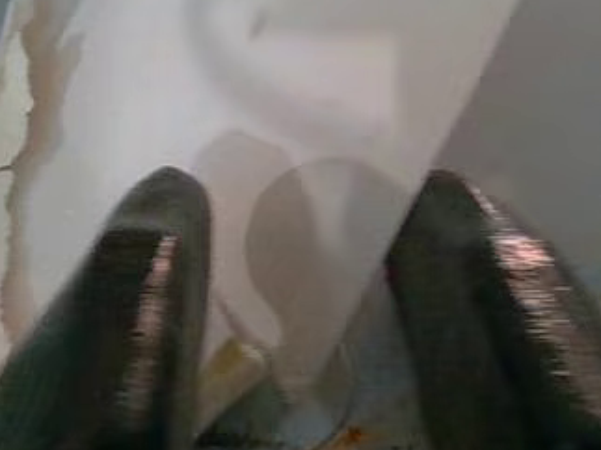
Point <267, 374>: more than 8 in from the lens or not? No.
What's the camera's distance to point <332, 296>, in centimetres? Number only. 10.1
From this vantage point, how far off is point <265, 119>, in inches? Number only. 4.7
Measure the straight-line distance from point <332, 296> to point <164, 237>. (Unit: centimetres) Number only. 3.0
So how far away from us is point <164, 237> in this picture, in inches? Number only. 3.1
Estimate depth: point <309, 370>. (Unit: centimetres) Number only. 10.2
